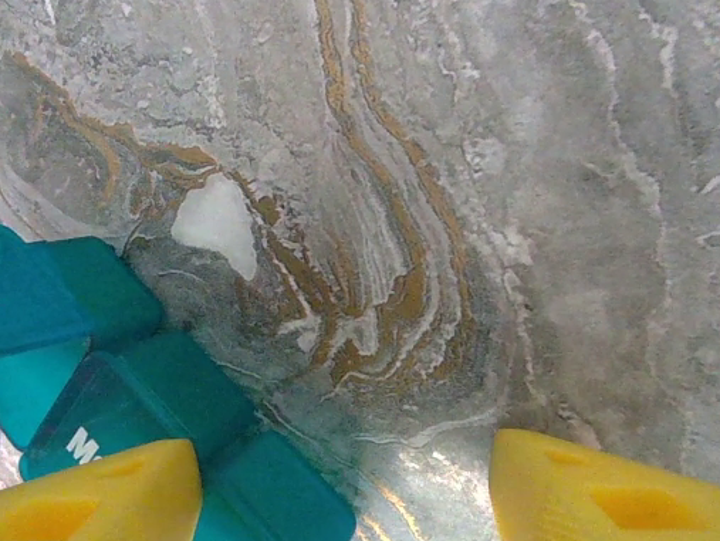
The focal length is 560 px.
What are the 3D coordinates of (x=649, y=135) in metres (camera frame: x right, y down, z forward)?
(0.042, -0.019, 0.080)

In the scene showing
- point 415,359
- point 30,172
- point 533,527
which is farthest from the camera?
point 30,172

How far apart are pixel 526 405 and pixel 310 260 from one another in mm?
45

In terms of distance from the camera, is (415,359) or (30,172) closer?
(415,359)

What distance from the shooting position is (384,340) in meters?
0.102

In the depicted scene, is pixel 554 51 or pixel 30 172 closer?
pixel 554 51

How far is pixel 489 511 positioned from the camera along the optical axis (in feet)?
0.329

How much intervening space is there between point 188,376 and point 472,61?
76mm

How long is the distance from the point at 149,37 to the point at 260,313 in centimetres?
6.0

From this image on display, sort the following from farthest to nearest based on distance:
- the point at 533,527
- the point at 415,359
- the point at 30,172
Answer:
the point at 30,172
the point at 415,359
the point at 533,527

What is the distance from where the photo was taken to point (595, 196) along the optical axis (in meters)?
0.084

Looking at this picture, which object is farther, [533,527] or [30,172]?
[30,172]

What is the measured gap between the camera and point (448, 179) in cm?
9.2

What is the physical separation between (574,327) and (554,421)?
1.6 centimetres

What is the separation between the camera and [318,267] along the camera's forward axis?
0.340ft

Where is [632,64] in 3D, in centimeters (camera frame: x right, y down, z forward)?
(3.9, -2.9, 7.9)

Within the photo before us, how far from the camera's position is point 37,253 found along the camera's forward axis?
0.100 meters

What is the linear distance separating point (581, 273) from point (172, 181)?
3.13 inches

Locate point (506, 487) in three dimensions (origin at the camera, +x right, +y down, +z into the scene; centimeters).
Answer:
(2.3, 3.4, 8.8)

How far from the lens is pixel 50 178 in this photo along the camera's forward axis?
12.5cm

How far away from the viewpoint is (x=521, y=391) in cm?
9.4

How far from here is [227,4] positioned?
0.100 meters
